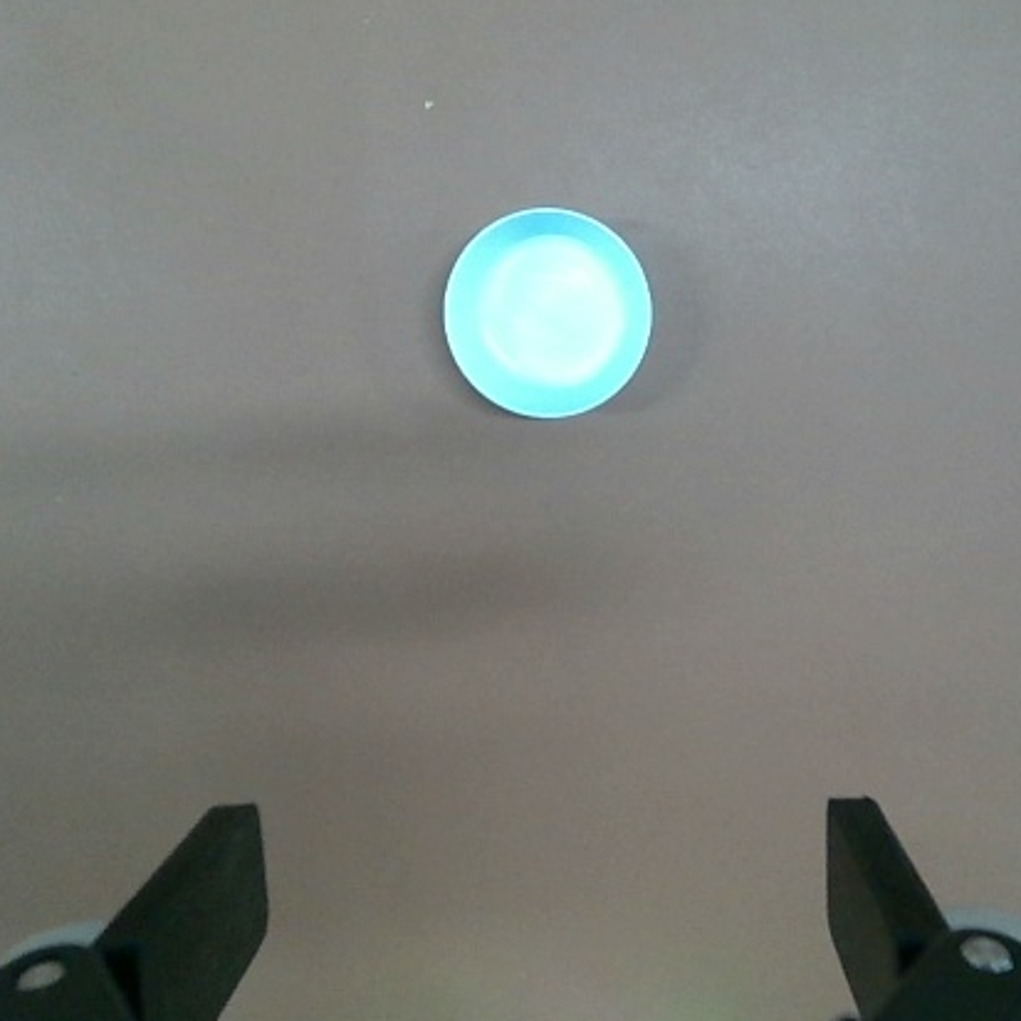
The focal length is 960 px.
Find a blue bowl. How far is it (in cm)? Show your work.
Pixel: (545, 297)
Endpoints: (548, 208), (548, 416)
Apparent span = 416 − 208 = 208 px
Actual span ≈ 12.0 cm
Distance = focal length × actual span ÷ apparent span = 960 × 12.0 ÷ 208 = 55.4 cm
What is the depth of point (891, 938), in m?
0.114
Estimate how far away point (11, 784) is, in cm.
64.3
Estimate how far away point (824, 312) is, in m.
0.587
